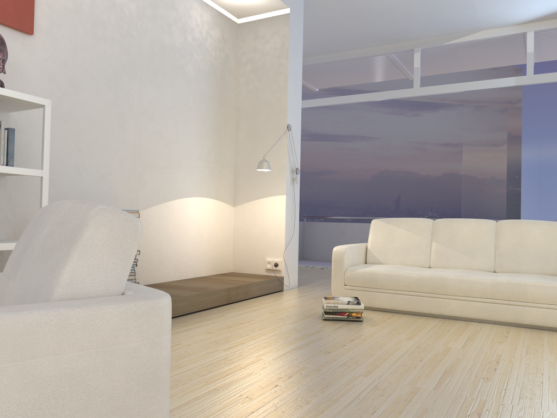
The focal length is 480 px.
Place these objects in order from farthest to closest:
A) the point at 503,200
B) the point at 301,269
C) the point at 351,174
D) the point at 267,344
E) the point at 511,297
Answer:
the point at 351,174 > the point at 301,269 > the point at 503,200 > the point at 511,297 > the point at 267,344

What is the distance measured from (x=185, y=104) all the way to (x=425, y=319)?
3.14 metres

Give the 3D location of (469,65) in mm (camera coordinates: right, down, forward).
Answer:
(3252, -2438, 8205)

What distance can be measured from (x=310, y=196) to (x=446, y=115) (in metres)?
4.36

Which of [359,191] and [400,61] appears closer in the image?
[400,61]

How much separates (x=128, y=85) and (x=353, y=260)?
8.76 feet

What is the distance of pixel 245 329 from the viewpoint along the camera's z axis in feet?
11.6

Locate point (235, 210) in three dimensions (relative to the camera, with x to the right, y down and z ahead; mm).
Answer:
(-521, 16, 5817)

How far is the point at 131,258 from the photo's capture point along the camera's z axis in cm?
146

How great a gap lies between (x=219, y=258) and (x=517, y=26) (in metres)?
5.19

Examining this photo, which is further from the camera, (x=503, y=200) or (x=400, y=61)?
(x=400, y=61)

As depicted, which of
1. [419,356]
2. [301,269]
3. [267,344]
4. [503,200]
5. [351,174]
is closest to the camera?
[419,356]

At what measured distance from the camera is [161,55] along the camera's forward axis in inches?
185

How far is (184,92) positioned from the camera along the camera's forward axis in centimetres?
501

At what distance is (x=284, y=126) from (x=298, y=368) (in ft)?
11.2

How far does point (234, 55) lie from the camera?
19.0 feet

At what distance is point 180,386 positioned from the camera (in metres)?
2.31

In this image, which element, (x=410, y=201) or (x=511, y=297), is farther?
(x=410, y=201)

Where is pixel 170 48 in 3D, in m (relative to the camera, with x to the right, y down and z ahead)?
(-1.08, -1.60, 4.83)

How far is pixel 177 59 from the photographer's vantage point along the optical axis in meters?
4.91

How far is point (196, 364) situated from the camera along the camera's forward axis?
8.71 feet

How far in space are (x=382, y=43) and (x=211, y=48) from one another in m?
3.27

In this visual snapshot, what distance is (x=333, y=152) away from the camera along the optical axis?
40.2 feet
